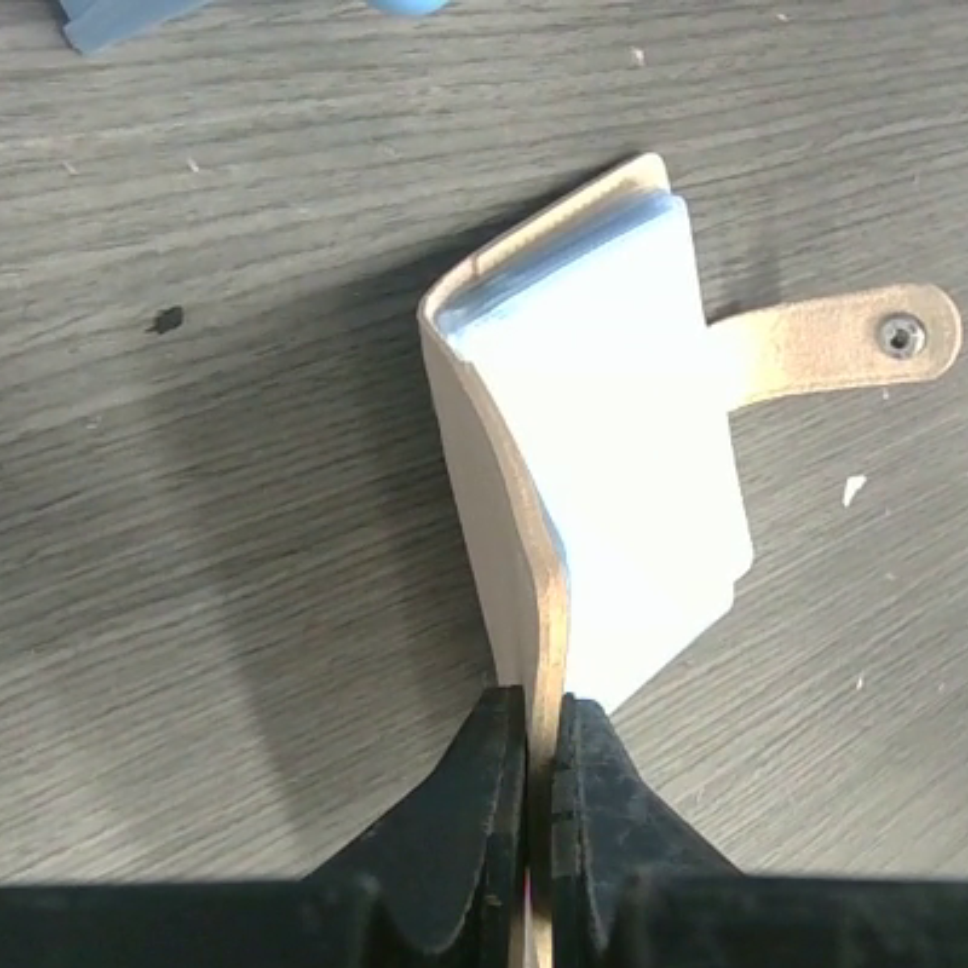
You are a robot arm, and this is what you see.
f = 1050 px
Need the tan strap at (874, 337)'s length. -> 0.051 meters.
